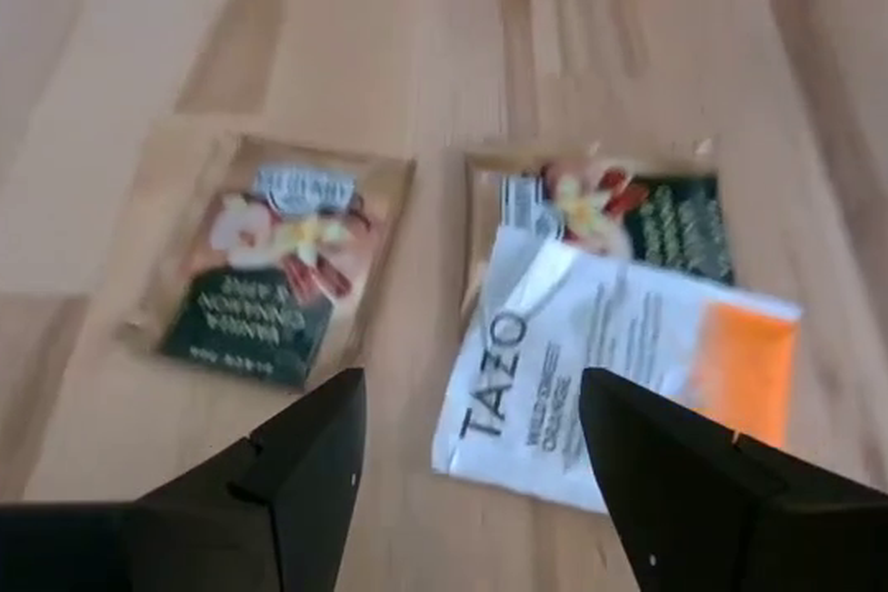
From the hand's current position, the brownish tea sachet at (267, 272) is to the left.
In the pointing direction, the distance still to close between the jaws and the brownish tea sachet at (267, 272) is 47 millimeters.
